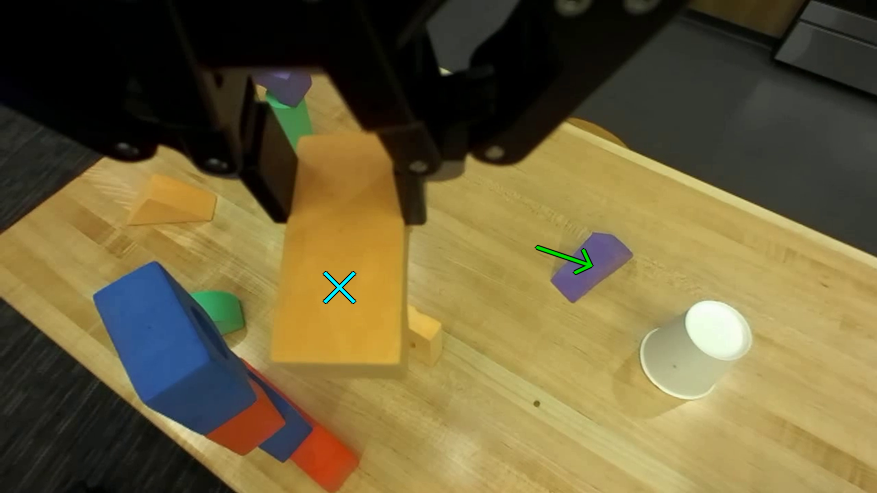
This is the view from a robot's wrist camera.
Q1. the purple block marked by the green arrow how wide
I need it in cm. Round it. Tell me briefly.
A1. Around 4 centimeters, I'd say.

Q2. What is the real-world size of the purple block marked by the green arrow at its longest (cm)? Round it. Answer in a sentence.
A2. It comes to about 9 centimeters.

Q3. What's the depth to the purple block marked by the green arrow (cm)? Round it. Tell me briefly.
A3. About 56 centimeters.

